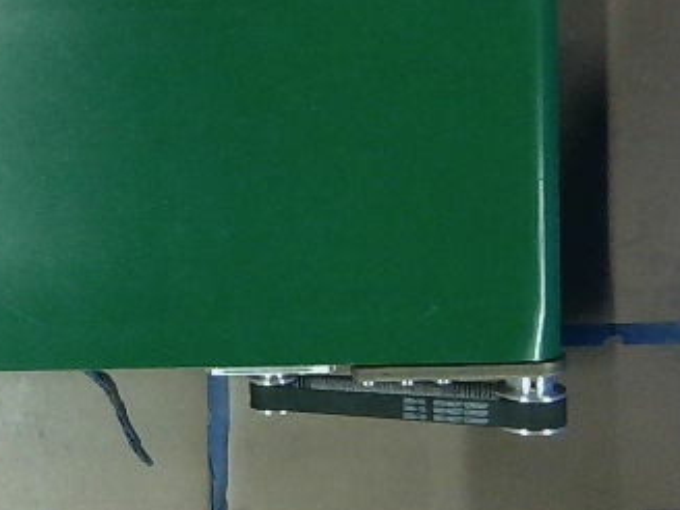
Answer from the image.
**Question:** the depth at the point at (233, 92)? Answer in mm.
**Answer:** 354 millimeters.

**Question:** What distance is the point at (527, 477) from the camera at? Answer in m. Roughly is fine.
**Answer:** 0.45 meters.

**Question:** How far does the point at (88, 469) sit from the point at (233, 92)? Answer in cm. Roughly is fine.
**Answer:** 20 centimeters.

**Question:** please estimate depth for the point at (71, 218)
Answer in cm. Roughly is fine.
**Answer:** 36 centimeters.

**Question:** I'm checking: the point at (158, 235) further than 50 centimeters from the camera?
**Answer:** No.

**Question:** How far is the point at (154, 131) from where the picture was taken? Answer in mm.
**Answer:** 355 millimeters.

